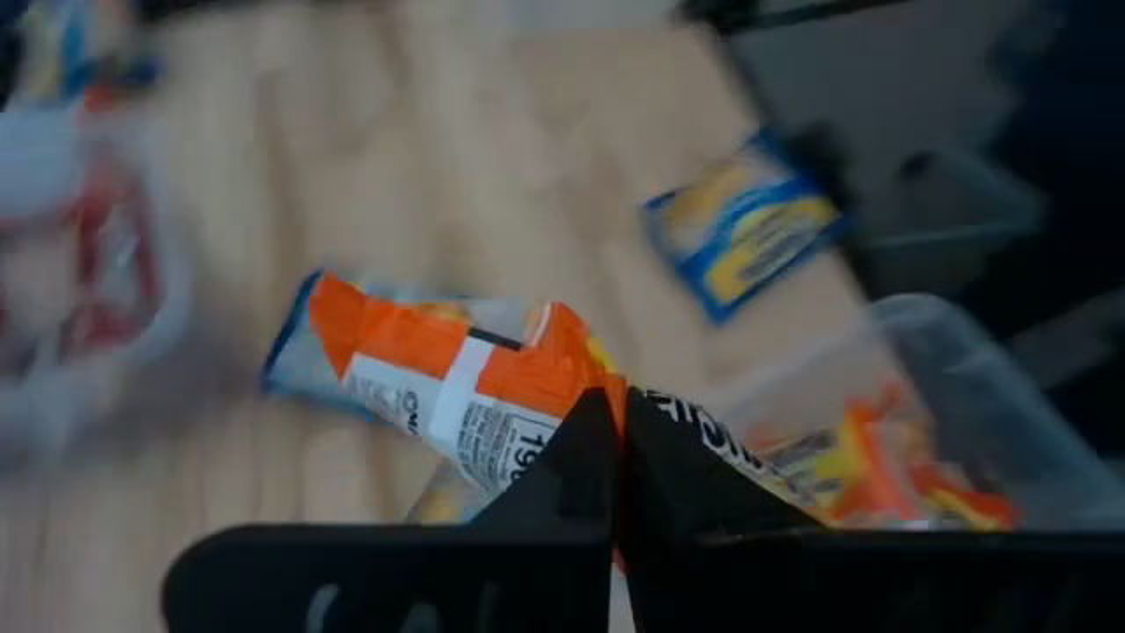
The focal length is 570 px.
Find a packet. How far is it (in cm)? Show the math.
Pixel: (732, 227)
Edge pixels: (704, 176), (779, 274)
Apparent size = sqrt((779 - 704)^2 + (274 - 176)^2) = 123 px
True size ≈ 10.8 cm
Distance = focal length * true size / apparent size = 570 * 10.8 / 123 = 50.0 cm
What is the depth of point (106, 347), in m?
0.307
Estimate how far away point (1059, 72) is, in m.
0.982
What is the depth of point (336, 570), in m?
0.034
